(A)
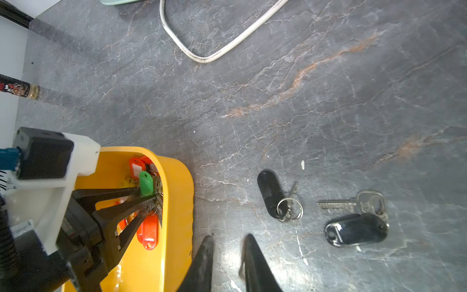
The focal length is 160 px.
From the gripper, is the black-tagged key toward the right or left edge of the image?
Right
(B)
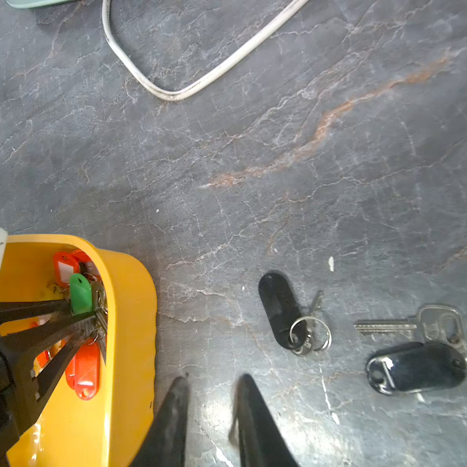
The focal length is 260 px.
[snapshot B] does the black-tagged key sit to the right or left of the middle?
Right
